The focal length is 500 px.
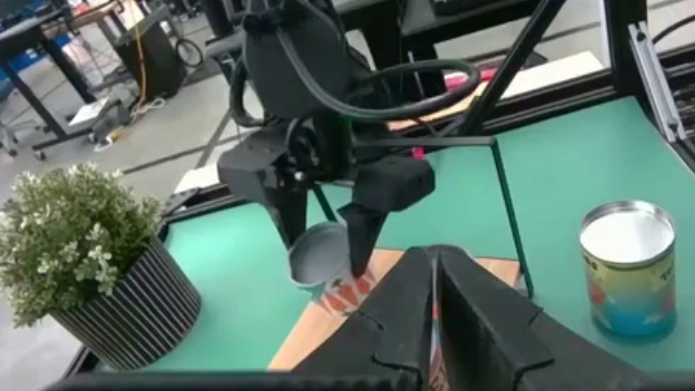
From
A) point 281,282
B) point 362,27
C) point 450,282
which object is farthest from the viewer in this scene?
point 362,27

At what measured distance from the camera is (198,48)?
183.93 inches

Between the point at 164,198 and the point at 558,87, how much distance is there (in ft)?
8.603

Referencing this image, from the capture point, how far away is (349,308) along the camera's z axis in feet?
1.398

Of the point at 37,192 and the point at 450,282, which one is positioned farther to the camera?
the point at 37,192

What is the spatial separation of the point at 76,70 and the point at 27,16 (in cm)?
54.3

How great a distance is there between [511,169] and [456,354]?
1.853ft

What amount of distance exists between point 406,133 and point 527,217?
26.0 centimetres

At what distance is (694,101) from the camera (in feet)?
2.072

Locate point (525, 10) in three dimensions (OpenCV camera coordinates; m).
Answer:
(0.337, -0.350, 0.909)

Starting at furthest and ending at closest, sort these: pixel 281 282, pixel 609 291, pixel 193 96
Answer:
pixel 193 96 → pixel 281 282 → pixel 609 291

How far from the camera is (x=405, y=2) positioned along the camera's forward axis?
108.2 cm

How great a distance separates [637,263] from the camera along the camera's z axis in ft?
1.103

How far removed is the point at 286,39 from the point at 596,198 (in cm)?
39.3

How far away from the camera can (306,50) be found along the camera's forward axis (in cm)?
29.8

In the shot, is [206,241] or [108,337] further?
[206,241]

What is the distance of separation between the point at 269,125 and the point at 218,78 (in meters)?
4.246

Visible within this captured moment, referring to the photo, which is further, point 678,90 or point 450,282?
point 678,90

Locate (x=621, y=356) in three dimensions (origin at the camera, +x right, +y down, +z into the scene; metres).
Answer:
(0.218, 0.128, 0.383)

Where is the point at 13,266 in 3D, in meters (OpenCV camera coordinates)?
(-0.324, 0.069, 0.514)

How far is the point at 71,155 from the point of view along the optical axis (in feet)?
13.562

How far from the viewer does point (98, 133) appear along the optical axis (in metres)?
4.134

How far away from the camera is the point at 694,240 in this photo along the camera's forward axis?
0.434 metres
